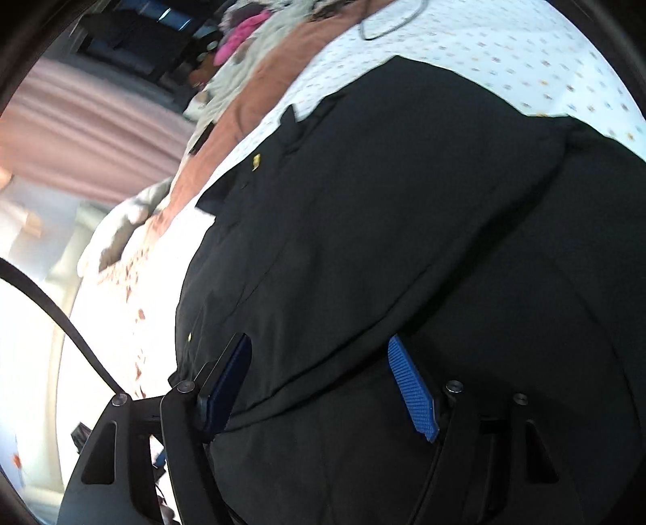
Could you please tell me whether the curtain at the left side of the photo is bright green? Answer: No, it's pink.
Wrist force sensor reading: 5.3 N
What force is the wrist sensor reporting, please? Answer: 5.3 N
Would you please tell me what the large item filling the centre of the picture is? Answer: A black garment
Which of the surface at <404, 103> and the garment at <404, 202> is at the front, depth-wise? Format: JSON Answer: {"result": "garment at <404, 202>"}
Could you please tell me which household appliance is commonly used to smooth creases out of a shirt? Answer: An iron
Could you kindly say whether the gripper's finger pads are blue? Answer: Yes, they are blue.
